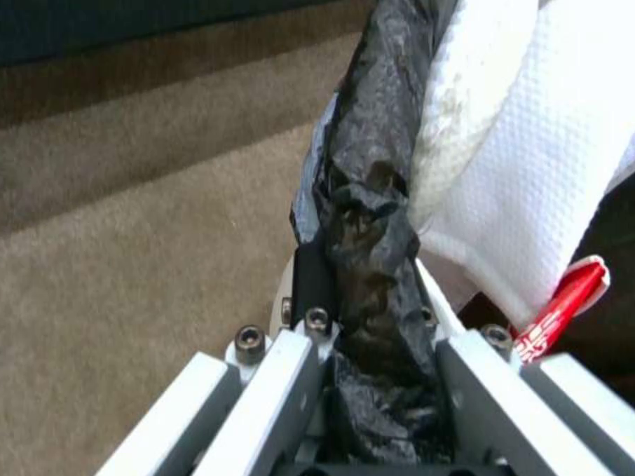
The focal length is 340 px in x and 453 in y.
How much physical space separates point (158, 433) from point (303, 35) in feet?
2.17

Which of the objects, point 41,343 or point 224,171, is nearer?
point 41,343

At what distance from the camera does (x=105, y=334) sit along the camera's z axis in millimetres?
395

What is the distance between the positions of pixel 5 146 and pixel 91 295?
20.3 centimetres

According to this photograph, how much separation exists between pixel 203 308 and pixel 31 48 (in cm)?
25.6

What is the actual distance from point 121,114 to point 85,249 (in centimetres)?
16.6

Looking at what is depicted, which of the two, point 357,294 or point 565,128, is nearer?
point 357,294

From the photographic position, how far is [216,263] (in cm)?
45.4

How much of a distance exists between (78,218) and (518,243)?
486 mm

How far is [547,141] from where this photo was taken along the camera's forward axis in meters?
0.15

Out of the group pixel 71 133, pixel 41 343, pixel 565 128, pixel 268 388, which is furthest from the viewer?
pixel 71 133

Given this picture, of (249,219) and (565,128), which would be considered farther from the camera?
(249,219)

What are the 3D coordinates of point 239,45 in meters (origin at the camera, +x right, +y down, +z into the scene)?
(-0.137, -0.255, 0.600)

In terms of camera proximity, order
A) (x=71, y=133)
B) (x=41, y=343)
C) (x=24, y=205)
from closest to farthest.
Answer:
(x=41, y=343)
(x=24, y=205)
(x=71, y=133)

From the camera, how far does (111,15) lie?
291mm

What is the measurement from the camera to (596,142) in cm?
13.4

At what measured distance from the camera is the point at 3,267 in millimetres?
396

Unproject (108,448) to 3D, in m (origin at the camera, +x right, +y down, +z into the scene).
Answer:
(-0.222, 0.167, 0.358)

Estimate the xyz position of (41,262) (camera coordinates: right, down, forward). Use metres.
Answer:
(-0.332, 0.022, 0.407)

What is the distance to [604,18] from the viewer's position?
0.12 metres

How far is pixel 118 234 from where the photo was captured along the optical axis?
0.44 meters

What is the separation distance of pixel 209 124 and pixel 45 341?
11.83 inches

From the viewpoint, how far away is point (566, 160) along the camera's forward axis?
0.468ft
